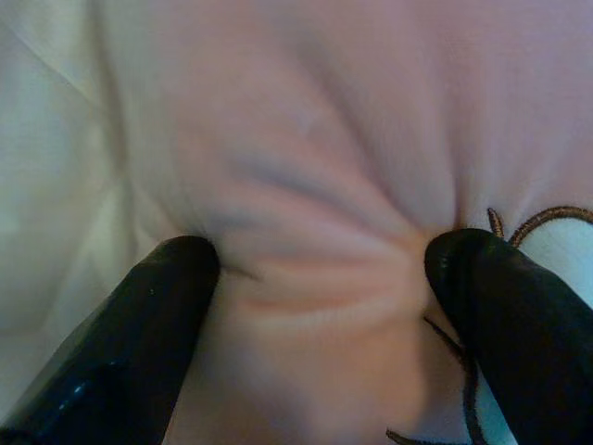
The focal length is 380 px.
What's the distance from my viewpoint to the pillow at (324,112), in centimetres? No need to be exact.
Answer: Measured from the camera, the pillow at (324,112) is 8 cm away.
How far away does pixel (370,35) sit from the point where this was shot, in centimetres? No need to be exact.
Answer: Relative to the camera, pixel (370,35) sits at a depth of 8 cm.
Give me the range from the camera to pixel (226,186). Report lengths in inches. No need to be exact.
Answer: Pixel (226,186) is at a depth of 3 in.
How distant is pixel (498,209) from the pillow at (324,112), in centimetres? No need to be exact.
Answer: The pillow at (324,112) and pixel (498,209) are 5 cm apart.
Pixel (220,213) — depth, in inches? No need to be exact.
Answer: From the lens, pixel (220,213) is about 3 in away.
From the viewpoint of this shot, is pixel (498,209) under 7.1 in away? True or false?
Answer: true
